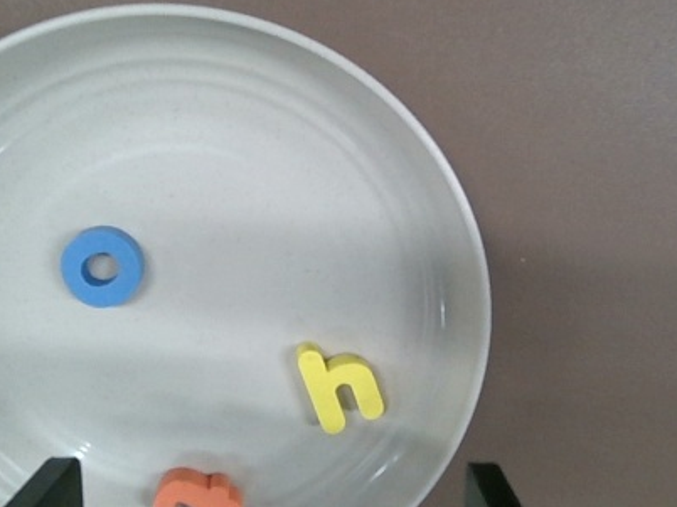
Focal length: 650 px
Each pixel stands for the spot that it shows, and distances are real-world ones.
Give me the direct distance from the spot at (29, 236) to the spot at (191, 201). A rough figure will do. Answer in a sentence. A straight line from the spot at (29, 236) to the spot at (191, 201) would be 5 cm long.
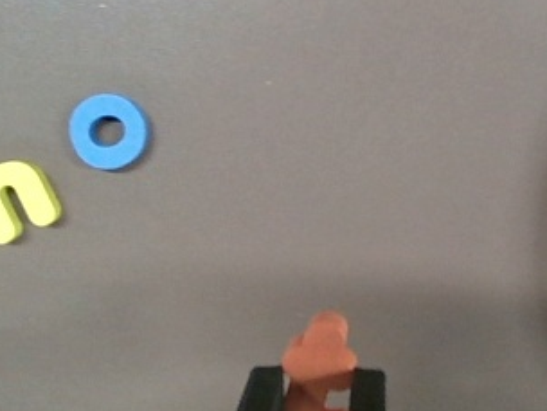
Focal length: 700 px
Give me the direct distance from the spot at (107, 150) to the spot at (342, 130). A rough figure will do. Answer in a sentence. A straight line from the spot at (107, 150) to the spot at (342, 130) would be 8 cm long.
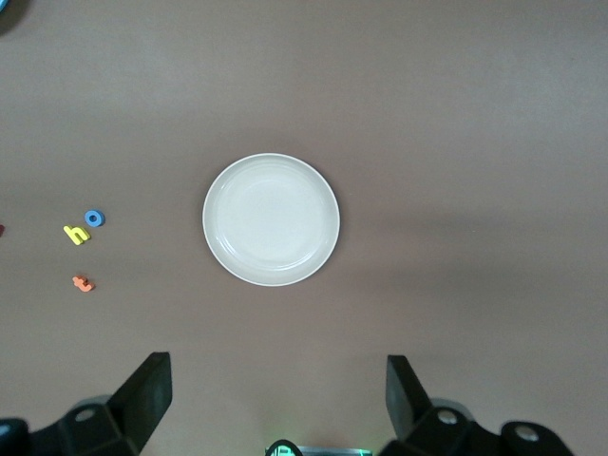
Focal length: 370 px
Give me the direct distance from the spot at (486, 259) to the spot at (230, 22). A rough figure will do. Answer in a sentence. A straight line from the spot at (486, 259) to the spot at (230, 22) would be 51 cm long.
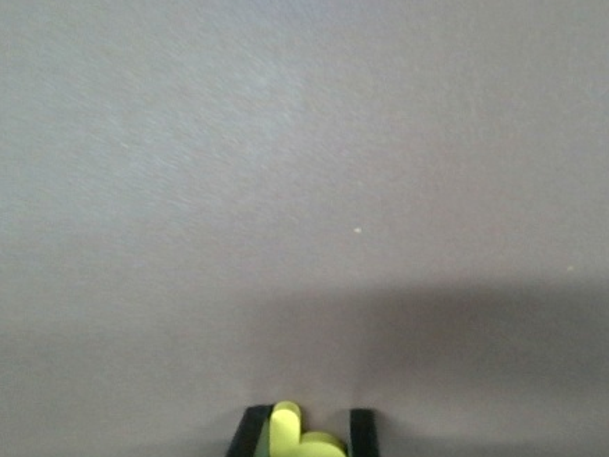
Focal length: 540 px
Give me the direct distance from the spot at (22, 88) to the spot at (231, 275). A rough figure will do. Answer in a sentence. A straight line from the spot at (22, 88) to the spot at (231, 275) would be 8 cm long.
